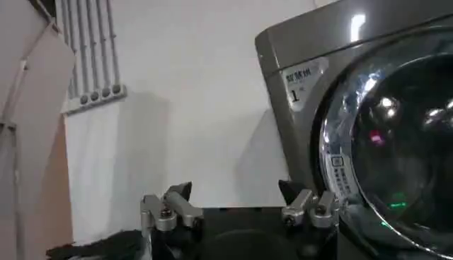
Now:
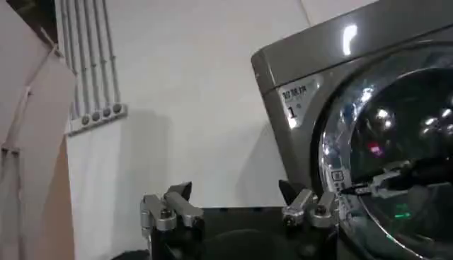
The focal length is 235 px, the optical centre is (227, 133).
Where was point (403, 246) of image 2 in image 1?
[400, 234]
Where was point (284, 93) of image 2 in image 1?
[287, 76]
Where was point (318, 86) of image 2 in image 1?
[322, 70]
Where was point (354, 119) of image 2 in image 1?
[356, 107]
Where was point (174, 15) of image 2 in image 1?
out of view
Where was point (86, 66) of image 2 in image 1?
[86, 44]
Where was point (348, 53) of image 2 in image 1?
[356, 36]
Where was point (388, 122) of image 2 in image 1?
[392, 110]
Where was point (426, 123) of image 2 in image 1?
[430, 114]
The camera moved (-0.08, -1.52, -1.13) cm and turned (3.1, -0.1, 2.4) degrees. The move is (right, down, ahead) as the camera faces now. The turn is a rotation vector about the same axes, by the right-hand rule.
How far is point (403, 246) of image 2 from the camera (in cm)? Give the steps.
Same point in image 1: (400, 234)
Lens distortion: small
Corrected for the turn = (400, 234) rotated by (-3.1, 0.1, -2.4) degrees = (409, 242)
Shift in x = 409 - 403 = 6 px, too small to triangulate
Depth ≈ 48.0 cm
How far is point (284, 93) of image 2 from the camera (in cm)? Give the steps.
Same point in image 1: (287, 76)
Lens distortion: small
Corrected for the turn = (287, 76) rotated by (-3.1, 0.1, -2.4) degrees = (285, 87)
Shift in y = 87 - 93 = -6 px, too small to triangulate
Depth ≈ 64.9 cm
